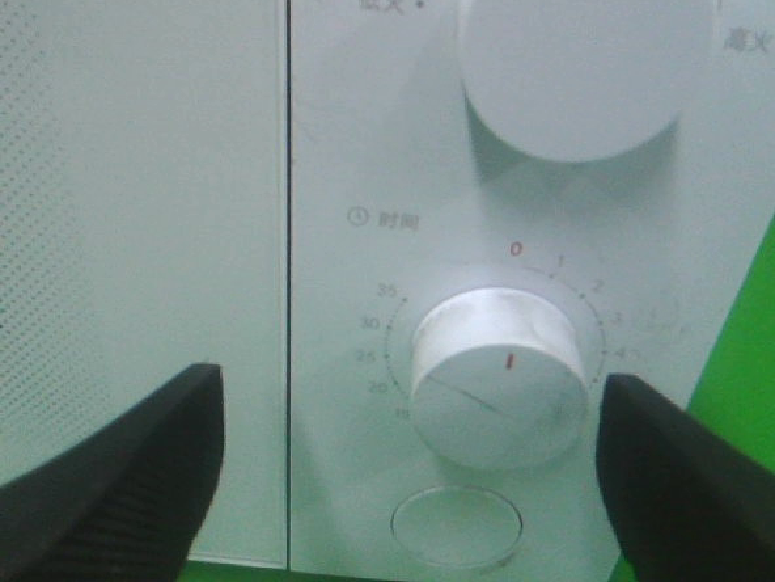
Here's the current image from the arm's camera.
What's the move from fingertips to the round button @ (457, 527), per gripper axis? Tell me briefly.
The round button @ (457, 527) is 1.1 cm to the right, 6.3 cm down and 3.7 cm forward.
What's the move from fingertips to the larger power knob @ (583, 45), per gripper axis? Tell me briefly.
The larger power knob @ (583, 45) is 2.4 cm to the right, 6.5 cm up and 0.1 cm back.
